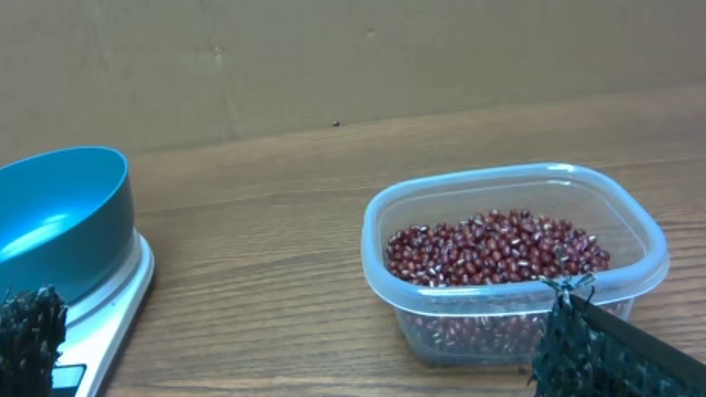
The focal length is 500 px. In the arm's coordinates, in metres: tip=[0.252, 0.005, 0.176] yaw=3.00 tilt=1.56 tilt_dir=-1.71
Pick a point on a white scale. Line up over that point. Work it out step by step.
White scale: pixel (103, 312)
Where the gripper would land: below the image
Gap right in the image ≈ -0.180 m
Gap up in the image ≈ 0.197 m
Image right, in the arm's axes = (cos(yaw), sin(yaw)) = (cos(3.00), sin(3.00)) = (-0.990, 0.141)
Image up, in the arm's axes = (-sin(yaw), cos(yaw)) = (-0.141, -0.990)
Move = gap right × image right + gap up × image up = -0.180 × (-0.990, 0.141) + 0.197 × (-0.141, -0.990) = (0.150, -0.220) m
Target = tip + move = (0.252, 0.005) + (0.150, -0.220) = (0.402, -0.215) m
Distance to move = √(0.150² + (-0.220)²) = 0.266 m
Already lined up (within 0.02 m)? 0.266 ≥ 0.02, so no
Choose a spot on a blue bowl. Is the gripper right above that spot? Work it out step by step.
Blue bowl: pixel (28, 229)
Where the gripper would land: below the image
Gap right in the image ≈ -0.274 m
Gap up in the image ≈ 0.284 m
Image right, in the arm's axes = (cos(yaw), sin(yaw)) = (cos(3.00), sin(3.00)) = (-0.990, 0.141)
Image up, in the arm's axes = (-sin(yaw), cos(yaw)) = (-0.141, -0.990)
Move = gap right × image right + gap up × image up = -0.274 × (-0.990, 0.141) + 0.284 × (-0.141, -0.990) = (0.231, -0.320) m
Target = tip + move = (0.252, 0.005) + (0.231, -0.320) = (0.483, -0.315) m
Distance to move = √(0.231² + (-0.320)²) = 0.395 m
Lined up (within 0.02 m)? 0.395 ≥ 0.02, so no
